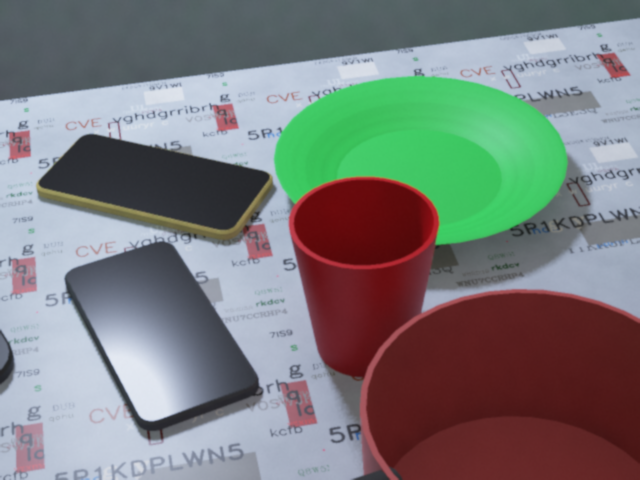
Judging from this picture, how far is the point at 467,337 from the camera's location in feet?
2.355

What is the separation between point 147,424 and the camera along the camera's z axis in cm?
76.0

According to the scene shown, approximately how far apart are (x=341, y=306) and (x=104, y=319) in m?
0.166

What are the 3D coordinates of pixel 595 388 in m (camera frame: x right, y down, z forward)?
(0.150, 0.081, 0.728)

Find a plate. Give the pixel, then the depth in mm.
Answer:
(430, 149), 968 mm

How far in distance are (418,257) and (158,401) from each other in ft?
0.571

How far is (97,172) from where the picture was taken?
0.952 meters

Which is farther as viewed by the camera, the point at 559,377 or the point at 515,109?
the point at 515,109

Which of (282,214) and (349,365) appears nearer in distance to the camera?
(349,365)

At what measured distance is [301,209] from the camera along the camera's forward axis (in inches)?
30.41

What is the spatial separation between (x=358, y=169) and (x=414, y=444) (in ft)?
0.877

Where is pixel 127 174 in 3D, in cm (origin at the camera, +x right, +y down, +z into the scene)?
(-13.7, -4.7, 94.9)

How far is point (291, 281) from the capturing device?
0.864 m

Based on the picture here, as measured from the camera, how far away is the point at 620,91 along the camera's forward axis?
1028mm

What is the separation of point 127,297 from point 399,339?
0.229 m

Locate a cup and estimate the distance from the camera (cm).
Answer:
[362,238], 80.9 cm

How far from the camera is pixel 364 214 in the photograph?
31.50 inches

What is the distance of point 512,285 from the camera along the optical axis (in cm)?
85.4

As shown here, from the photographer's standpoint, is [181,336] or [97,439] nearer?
[97,439]
